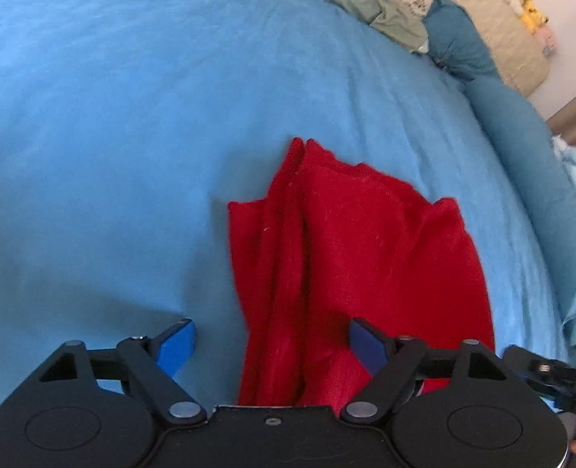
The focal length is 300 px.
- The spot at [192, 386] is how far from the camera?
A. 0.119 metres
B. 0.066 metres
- A. 0.119 metres
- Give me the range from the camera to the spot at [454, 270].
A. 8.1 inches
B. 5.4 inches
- A. 8.1 inches
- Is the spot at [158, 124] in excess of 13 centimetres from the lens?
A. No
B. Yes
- B. Yes
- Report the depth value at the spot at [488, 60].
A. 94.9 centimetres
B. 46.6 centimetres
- A. 94.9 centimetres
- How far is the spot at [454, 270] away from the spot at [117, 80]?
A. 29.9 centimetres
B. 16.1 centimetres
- A. 29.9 centimetres
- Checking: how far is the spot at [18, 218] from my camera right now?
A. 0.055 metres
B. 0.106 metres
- B. 0.106 metres
